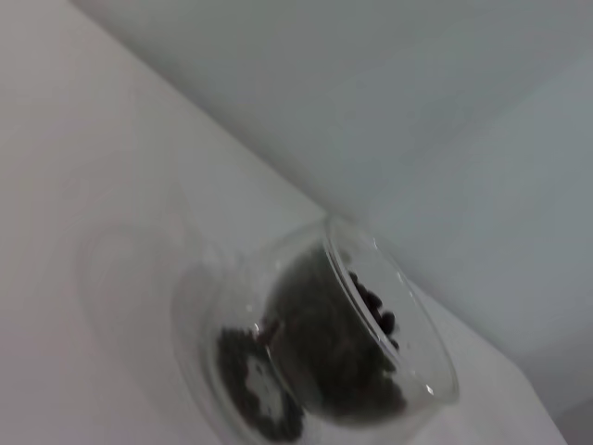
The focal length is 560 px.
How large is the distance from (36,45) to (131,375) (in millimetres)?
186

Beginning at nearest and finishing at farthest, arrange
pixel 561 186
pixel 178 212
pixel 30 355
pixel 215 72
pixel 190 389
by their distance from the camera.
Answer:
pixel 30 355
pixel 190 389
pixel 178 212
pixel 215 72
pixel 561 186

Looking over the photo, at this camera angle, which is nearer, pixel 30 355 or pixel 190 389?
pixel 30 355

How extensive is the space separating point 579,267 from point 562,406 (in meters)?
0.468

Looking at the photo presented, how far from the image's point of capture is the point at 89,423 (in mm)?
185

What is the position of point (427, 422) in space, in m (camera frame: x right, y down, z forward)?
(0.106, 0.152, 0.438)

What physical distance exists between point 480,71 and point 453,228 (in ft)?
0.635

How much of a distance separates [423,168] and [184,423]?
1.228 ft

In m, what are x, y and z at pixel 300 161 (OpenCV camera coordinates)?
(0.009, -0.055, 0.491)

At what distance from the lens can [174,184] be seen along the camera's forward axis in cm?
32.5

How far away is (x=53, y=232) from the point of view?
0.736 feet

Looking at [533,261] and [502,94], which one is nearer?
[502,94]

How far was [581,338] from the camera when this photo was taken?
866 mm

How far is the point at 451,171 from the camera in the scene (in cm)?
54.1

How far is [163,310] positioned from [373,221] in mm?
352

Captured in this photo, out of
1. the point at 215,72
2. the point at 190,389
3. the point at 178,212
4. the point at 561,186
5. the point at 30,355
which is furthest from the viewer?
the point at 561,186

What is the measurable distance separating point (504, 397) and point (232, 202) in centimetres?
49.0

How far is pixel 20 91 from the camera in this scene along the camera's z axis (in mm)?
263

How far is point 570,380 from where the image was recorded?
97.8 centimetres

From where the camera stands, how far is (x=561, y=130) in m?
0.531

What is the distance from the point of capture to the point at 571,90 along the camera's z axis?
49.7cm

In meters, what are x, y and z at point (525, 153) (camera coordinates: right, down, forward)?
(0.225, -0.068, 0.543)

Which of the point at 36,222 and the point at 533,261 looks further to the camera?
the point at 533,261
